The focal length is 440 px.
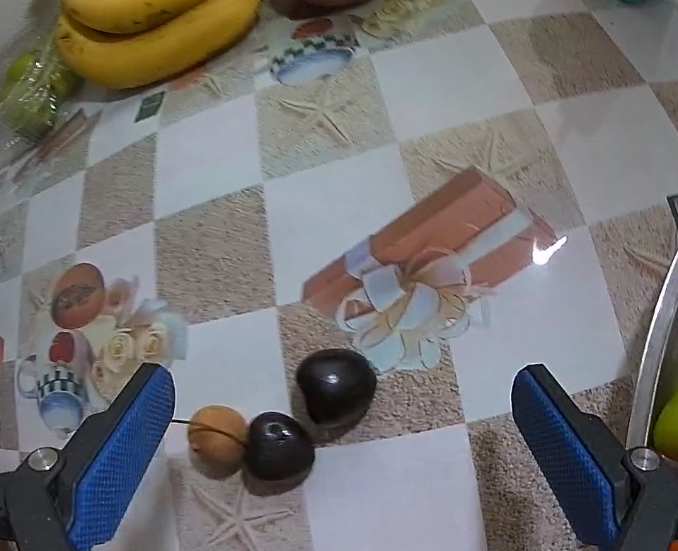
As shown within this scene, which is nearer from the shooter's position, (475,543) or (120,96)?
(475,543)

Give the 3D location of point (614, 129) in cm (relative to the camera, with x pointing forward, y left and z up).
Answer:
(15.8, -12.3, 6.3)

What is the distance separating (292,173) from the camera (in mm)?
199

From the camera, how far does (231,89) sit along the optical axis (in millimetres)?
229

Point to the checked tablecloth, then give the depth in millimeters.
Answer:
(215, 158), 216 millimeters

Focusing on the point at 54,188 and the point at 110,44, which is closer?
the point at 110,44

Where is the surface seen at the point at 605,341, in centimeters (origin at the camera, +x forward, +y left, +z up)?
(13.9, -9.9, -2.6)

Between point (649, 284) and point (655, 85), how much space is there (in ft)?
0.341

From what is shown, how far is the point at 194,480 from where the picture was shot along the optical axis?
0.560 ft

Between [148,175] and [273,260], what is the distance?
103 millimetres

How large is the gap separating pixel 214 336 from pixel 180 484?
7.2 cm

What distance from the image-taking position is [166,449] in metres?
0.179

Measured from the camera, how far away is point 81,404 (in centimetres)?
20.1

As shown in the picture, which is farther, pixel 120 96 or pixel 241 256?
pixel 120 96

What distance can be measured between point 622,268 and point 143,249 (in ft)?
0.744

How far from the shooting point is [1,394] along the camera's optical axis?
224mm

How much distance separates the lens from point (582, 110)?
16.5 cm

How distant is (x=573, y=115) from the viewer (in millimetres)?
165
